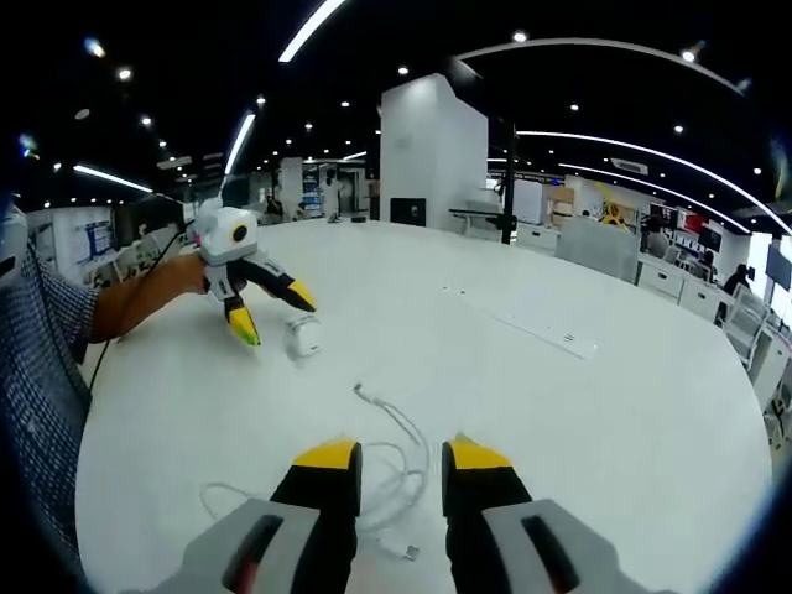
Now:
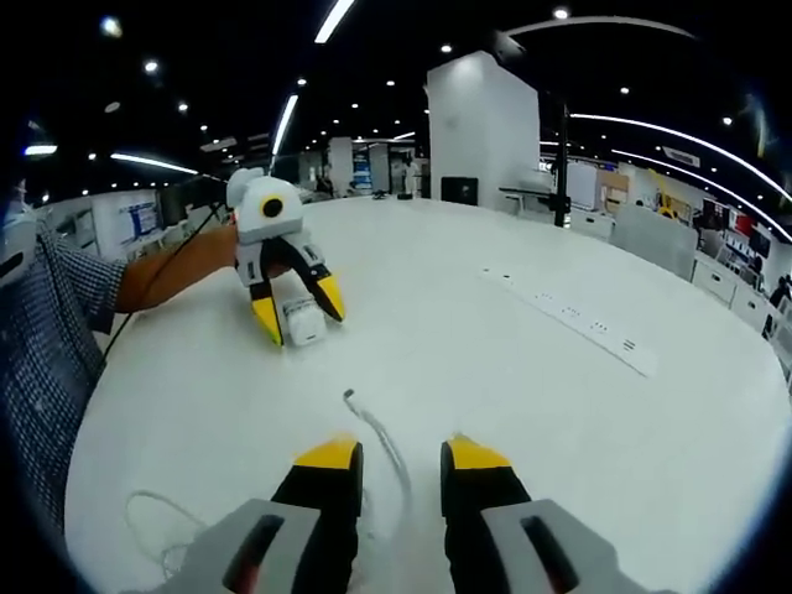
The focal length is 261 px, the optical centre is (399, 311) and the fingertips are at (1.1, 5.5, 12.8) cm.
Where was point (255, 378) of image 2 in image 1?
[241, 392]
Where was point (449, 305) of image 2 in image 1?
[418, 317]
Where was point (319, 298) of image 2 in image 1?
[294, 301]
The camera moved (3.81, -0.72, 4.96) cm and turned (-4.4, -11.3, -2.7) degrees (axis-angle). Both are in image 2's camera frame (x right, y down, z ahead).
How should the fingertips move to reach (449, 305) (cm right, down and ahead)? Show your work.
In image 1: (418, 317)
Lens distortion: small
With the camera's turn undone = (418, 317) rotated by (4.4, 11.3, 2.7) degrees = (471, 299)
Shift in x = 471 - 449 = 22 px
Pixels from centre = 471 - 399 = 72 px
Depth = (focal length · move right - pixels from centre · move ahead) / shift = (261 · 3.81 - 72 · 4.96) / 22 = (994.41 - 357.12) / 22 = 637.29 / 22 = 29.0 cm
Right of the camera ≈ 5.7 cm
Down from the camera ≈ -0.8 cm
From the fingertips = (right, down, depth) - fingertips = (5.7, -0.8, 29.0) - (1.1, 5.5, 12.8) = (4.6, -6.3, 16.2) cm
Would closing now pinch that exact spot? no
